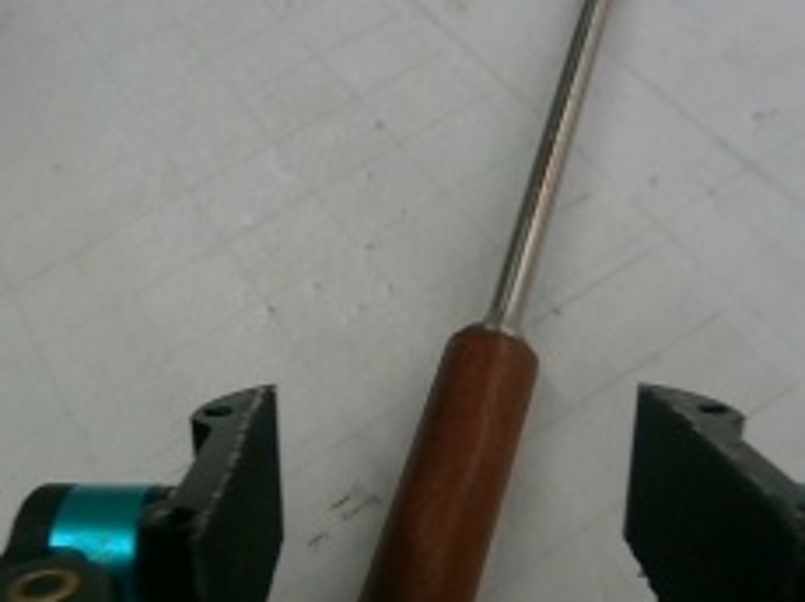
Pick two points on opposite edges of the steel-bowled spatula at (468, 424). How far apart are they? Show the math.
Actual span ≈ 1.6 cm
Edge pixels: (423, 409), (516, 440)
Span in pixels = √((516 − 423)² + (440 − 409)²) = 98 px
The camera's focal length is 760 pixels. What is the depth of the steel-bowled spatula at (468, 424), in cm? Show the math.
Distance = focal length × actual span / span in pixels = 760 × 1.6 / 98 = 12.4 cm
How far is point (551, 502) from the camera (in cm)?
13.4
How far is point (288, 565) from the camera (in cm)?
13.5
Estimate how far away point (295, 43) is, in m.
0.199
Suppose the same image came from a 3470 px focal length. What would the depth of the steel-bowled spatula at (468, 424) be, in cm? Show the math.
Distance = focal length × actual span / span in pixels = 3470 × 1.6 / 98 = 56.7 cm
